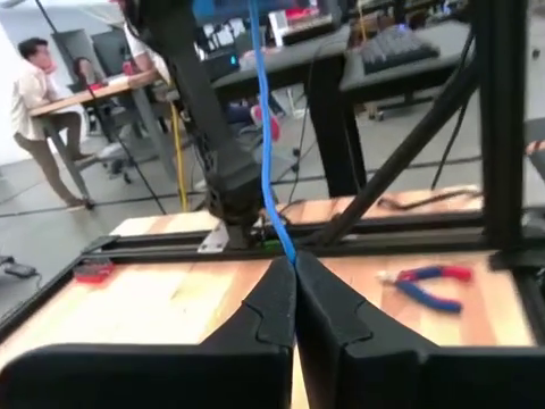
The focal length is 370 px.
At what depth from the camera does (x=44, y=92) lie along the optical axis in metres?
2.78

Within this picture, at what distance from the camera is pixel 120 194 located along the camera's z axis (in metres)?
3.26

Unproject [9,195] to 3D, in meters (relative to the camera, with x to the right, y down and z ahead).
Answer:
(-3.029, -0.098, 4.114)

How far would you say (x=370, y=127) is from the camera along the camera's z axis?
3.12m

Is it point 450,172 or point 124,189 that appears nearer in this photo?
point 450,172

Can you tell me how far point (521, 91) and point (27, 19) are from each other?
18.780ft

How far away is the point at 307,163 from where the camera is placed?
2754 mm

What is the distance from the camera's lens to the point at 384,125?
308.2 cm

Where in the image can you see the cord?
(275, 217)

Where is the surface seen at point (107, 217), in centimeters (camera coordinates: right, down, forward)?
(-131.2, 10.4, 287.4)

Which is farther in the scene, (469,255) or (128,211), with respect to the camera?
(128,211)

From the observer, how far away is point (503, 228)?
43.9cm

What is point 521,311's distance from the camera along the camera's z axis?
0.38 metres

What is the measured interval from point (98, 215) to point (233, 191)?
2.81 m

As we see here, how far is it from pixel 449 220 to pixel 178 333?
395mm

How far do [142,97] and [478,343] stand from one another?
2711mm

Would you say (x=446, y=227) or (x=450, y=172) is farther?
(x=450, y=172)

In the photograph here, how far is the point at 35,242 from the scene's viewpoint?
2.79 m
